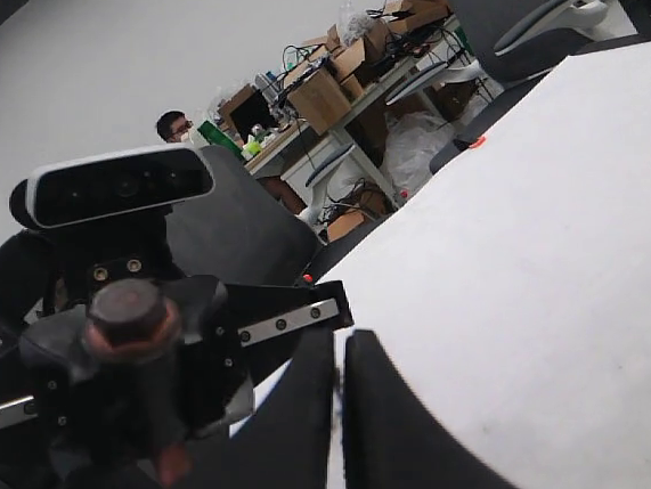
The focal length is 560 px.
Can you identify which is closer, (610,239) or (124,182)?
(124,182)

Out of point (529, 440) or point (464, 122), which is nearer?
point (529, 440)

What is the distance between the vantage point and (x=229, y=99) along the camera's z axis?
2.556 metres

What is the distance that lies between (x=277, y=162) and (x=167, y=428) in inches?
87.31

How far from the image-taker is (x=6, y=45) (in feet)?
9.852

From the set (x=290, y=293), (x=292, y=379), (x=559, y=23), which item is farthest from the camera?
(x=559, y=23)

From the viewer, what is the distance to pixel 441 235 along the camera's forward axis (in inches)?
21.47

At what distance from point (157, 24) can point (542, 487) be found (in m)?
3.162

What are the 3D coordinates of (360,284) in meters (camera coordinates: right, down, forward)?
(0.038, 0.042, 0.592)

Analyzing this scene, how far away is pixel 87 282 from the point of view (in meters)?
0.221

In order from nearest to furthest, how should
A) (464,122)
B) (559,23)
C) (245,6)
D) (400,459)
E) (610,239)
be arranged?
(400,459), (610,239), (559,23), (464,122), (245,6)

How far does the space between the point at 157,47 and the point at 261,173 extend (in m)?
1.210

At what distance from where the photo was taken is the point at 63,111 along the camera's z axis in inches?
121.71

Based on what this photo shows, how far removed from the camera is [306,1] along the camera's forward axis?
2.944 meters

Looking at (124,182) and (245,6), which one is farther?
(245,6)

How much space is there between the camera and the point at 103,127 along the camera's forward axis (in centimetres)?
314.1

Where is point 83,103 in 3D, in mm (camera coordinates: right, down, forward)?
(-1324, -776, 3085)

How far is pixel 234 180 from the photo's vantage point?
5.331 feet

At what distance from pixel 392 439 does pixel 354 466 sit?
21mm

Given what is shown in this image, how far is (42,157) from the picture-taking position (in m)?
3.139

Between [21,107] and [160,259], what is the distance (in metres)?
3.349

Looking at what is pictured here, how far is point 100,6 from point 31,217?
3.199 m

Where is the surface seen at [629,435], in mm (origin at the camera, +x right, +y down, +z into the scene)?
(139, 87, 256)
